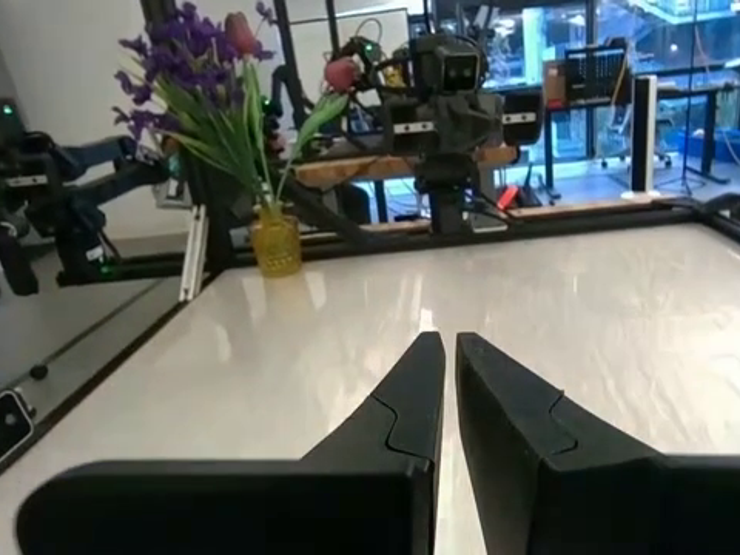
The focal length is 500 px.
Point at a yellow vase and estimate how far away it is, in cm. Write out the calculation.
Position in the image: (275, 244)
Edges: (275, 198), (275, 276)
Apparent span = 276 − 198 = 78 px
True span ≈ 11.3 cm
Distance = focal length × true span / apparent span = 500 × 11.3 / 78 = 72.4 cm
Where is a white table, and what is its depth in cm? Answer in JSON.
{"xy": [615, 339], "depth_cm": 45.0}
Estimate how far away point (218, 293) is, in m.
0.70
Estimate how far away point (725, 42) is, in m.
4.06
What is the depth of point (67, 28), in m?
3.85
